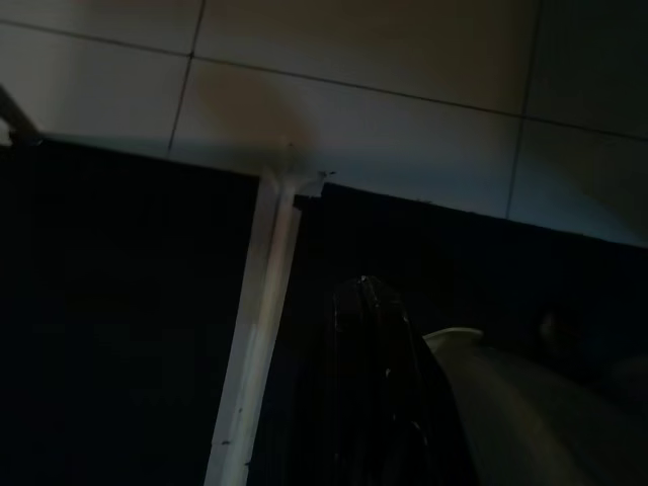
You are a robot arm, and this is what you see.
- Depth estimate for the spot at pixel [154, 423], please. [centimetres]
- 60.9 centimetres
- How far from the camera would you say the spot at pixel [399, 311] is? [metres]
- 0.088 metres
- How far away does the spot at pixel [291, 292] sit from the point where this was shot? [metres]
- 0.627 metres
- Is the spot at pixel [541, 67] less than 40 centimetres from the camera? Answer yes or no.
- no
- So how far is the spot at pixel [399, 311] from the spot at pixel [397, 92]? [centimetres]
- 65.1 centimetres
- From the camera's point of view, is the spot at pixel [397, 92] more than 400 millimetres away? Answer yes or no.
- yes
